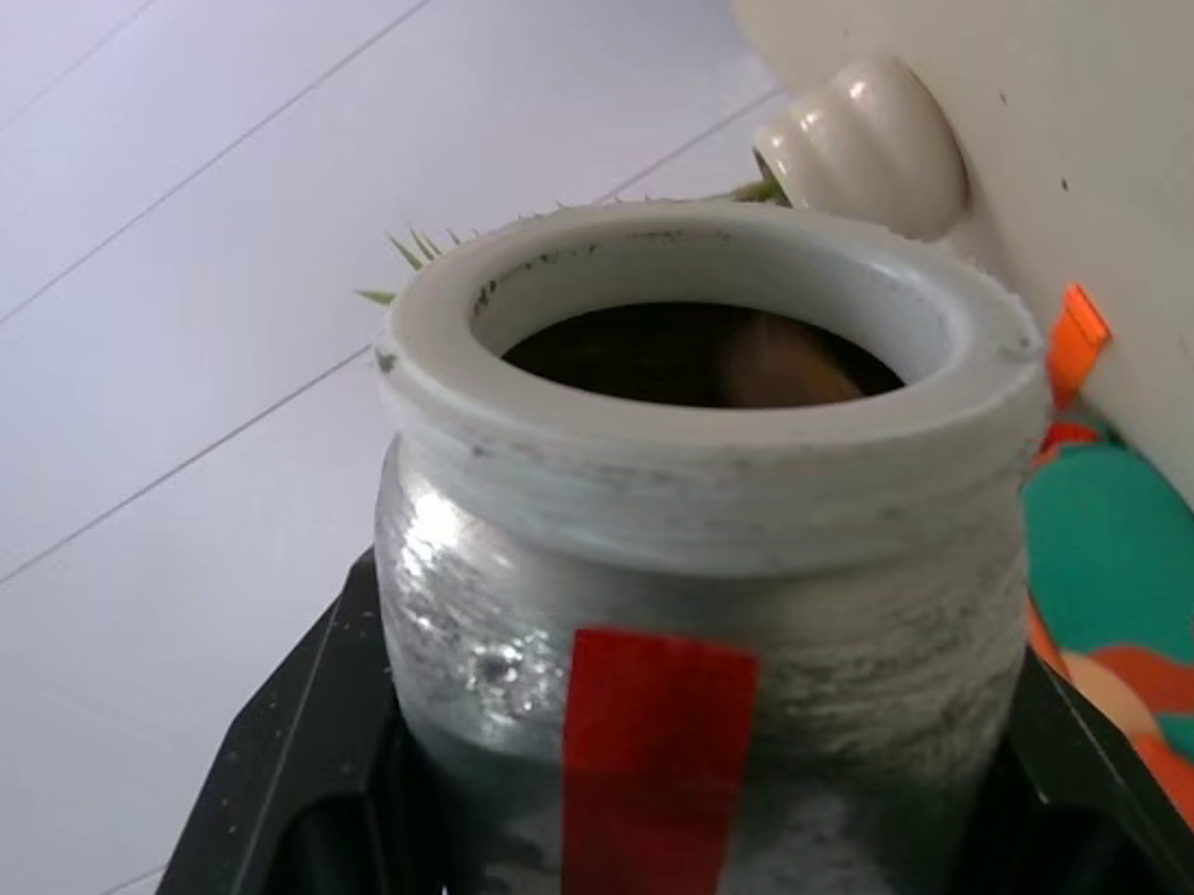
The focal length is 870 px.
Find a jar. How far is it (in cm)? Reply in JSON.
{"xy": [839, 538], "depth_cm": 5.2}
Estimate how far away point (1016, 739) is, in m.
0.063
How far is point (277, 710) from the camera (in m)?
0.064
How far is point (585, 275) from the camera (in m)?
0.068
